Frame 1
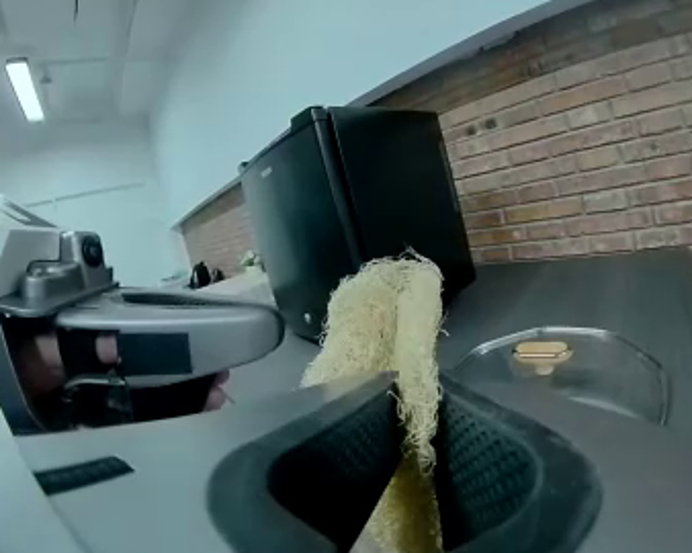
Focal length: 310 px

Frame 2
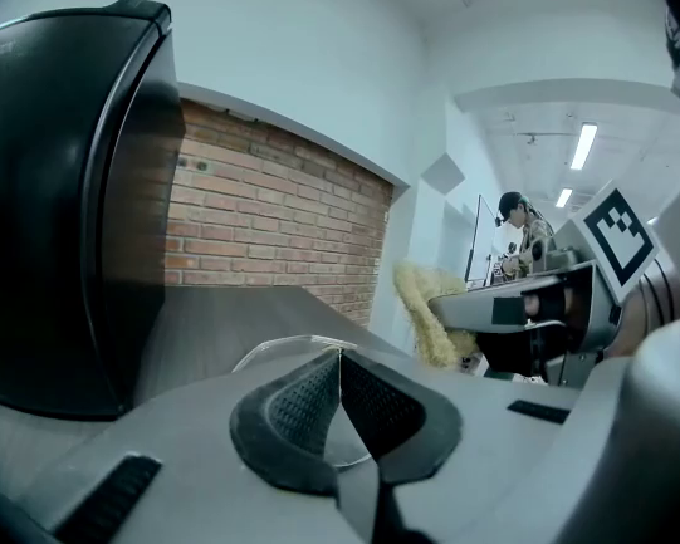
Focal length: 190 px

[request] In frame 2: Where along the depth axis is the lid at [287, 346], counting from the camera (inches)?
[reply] Roughly 16.2 inches
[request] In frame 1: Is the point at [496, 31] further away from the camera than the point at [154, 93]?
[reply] No
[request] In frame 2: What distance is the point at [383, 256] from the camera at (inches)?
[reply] Roughly 48.8 inches
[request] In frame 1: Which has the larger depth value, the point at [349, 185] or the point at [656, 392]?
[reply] The point at [349, 185]
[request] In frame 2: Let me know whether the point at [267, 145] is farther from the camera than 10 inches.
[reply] Yes
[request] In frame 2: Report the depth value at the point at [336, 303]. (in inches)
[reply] Roughly 43.2 inches
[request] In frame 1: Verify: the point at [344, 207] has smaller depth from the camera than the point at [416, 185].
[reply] Yes
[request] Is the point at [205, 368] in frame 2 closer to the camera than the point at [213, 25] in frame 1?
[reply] Yes
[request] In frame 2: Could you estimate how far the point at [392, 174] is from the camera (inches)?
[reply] Roughly 37.8 inches
